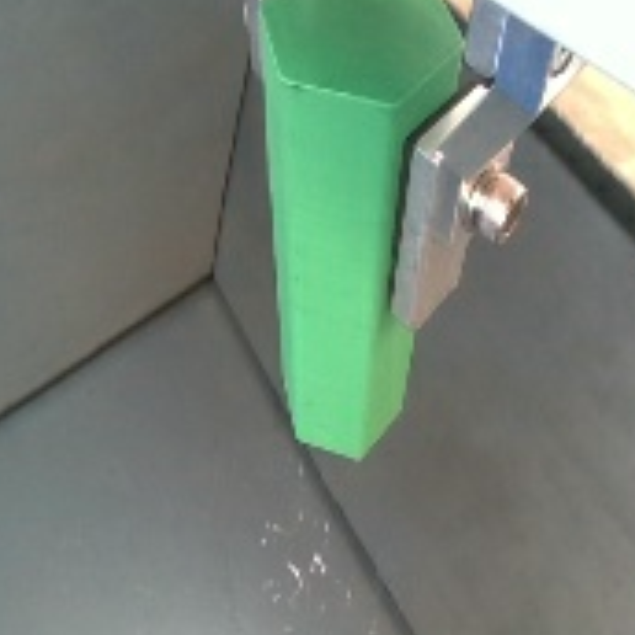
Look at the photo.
Of the point at <570, 256> and the point at <53, 153>, the more remote from the camera is the point at <53, 153>.
Of the point at <179, 282> and the point at <441, 629>, the camera is farther from the point at <179, 282>.
Between the point at <396, 426> and the point at <352, 108>, the one that comes first in depth is the point at <352, 108>.
The direct distance between the point at <179, 282> and the point at <223, 356> works out to 5 cm.
The camera sees the point at <223, 356> at a depth of 42 cm.
